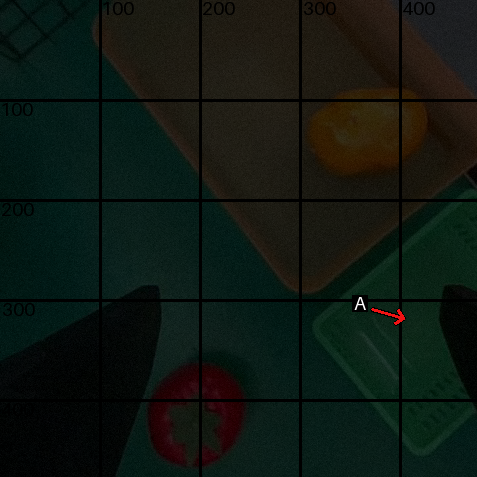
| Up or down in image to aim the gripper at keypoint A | down |
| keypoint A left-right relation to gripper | right |
